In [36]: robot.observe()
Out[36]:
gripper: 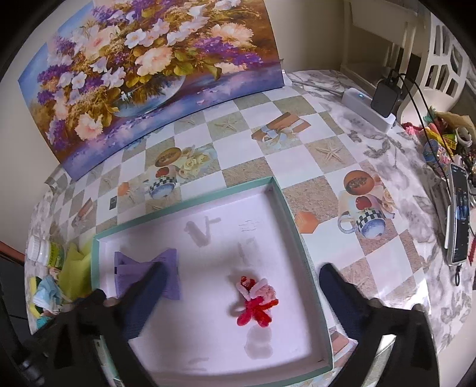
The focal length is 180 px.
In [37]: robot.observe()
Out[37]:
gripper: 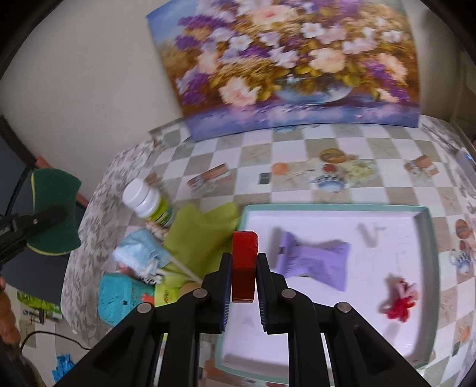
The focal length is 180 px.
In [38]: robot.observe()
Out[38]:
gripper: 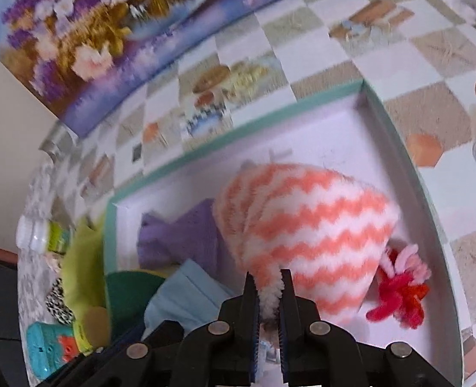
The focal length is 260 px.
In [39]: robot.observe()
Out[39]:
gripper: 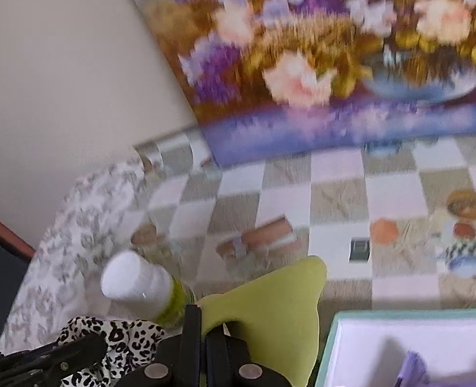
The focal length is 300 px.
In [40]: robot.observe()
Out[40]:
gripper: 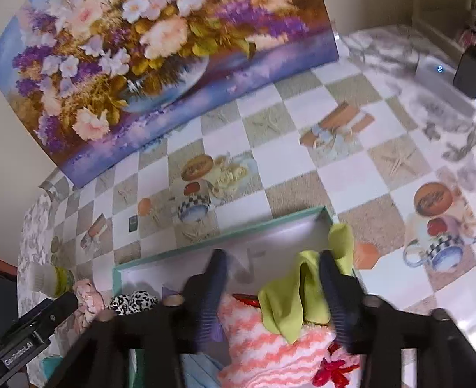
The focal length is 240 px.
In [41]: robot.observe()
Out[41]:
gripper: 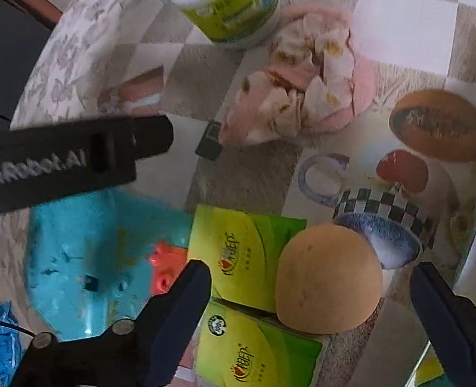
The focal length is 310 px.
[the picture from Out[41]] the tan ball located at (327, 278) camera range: 11.6cm.
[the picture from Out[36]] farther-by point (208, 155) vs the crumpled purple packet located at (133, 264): 9.5cm.
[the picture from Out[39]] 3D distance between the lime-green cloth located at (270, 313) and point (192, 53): 33.3cm.
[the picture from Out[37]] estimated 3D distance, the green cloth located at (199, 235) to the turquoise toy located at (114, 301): 16.2cm.
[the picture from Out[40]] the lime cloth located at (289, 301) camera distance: 15.8cm.
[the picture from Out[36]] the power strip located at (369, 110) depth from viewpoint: 24.4cm.
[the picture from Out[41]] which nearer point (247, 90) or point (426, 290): Point (426, 290).
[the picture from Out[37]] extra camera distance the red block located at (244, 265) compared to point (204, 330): 4.9cm.
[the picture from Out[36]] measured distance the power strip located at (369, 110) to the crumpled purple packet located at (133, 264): 44.9cm.
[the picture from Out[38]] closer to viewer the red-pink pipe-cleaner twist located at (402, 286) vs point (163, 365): Point (163, 365).
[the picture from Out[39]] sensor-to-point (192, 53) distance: 34.4cm.
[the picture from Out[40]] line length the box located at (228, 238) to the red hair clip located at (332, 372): 17.5cm.
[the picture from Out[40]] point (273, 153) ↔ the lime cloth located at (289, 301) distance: 19.1cm.
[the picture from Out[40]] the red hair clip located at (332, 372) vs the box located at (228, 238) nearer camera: The red hair clip.
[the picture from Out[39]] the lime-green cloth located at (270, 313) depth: 11.2cm.
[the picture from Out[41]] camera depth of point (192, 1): 15.4cm.
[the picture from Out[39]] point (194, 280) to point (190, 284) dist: 0.6cm.
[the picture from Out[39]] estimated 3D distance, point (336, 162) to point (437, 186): 12.9cm.
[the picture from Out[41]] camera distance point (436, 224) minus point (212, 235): -3.4cm.
